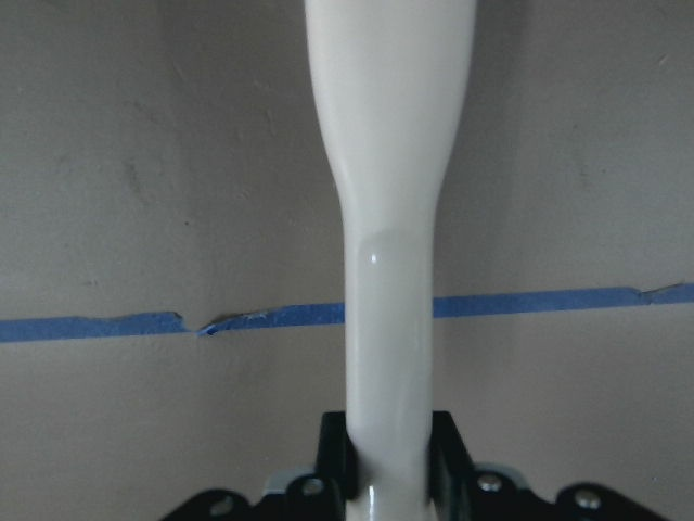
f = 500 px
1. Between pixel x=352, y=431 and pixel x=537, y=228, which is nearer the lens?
That's pixel x=352, y=431.
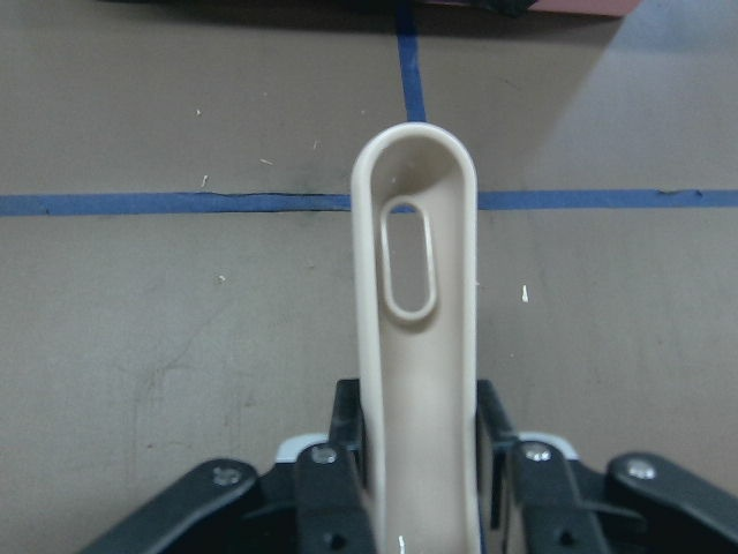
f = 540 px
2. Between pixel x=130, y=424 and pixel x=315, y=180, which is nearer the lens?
That's pixel x=130, y=424.
